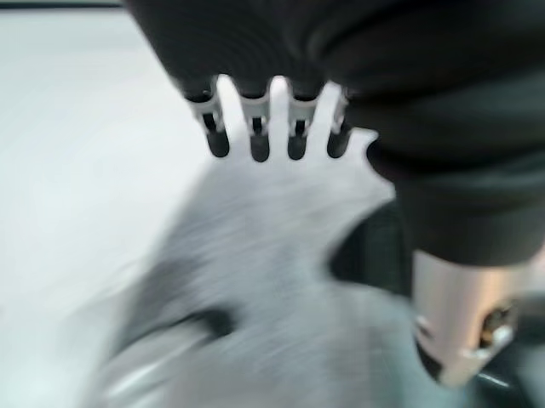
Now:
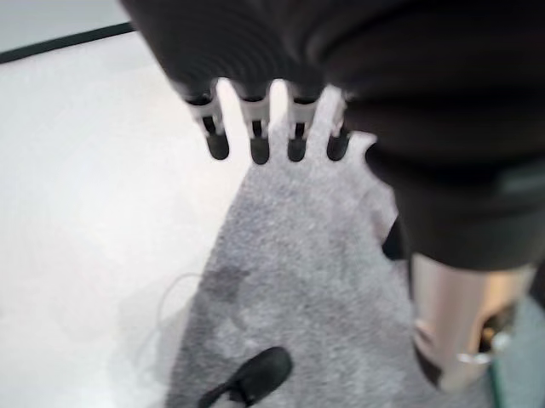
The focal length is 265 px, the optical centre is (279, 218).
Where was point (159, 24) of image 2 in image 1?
on the gripper
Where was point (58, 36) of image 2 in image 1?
out of view
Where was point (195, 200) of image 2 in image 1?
[135, 200]
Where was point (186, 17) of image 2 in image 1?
on the gripper
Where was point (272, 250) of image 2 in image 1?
[208, 264]
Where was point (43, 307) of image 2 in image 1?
out of view
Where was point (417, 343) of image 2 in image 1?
on the gripper
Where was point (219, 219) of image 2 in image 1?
[158, 225]
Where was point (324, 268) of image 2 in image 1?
[258, 288]
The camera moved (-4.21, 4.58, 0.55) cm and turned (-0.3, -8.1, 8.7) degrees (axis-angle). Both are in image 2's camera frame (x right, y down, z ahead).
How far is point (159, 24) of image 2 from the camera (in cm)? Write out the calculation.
In image 1: it moves with the camera, so can't triangulate
Depth by eye ~ 6.6 cm
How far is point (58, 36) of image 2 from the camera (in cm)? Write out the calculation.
In image 1: out of view, so can't triangulate
Depth by eye ~ 80.4 cm
